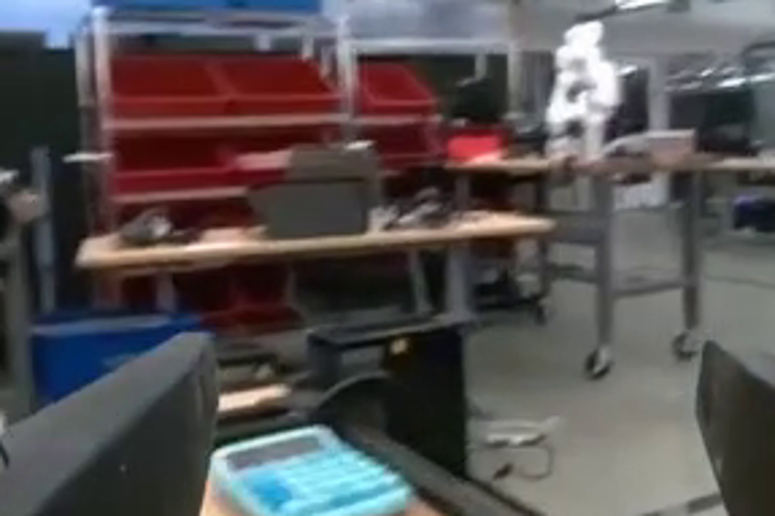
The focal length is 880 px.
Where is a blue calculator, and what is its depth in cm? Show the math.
Position in the image: (298, 479)
Edge pixels: (233, 502), (383, 465)
Size in pixels = √((383 − 233)² + (502 − 465)²) = 154 px
Real size ≈ 11.4 cm
Distance from the camera = focal length × real size / size in pixels = 880 × 11.4 / 154 = 65.1 cm
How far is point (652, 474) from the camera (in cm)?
275.8
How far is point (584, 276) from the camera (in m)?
4.198
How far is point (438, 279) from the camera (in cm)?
371.1
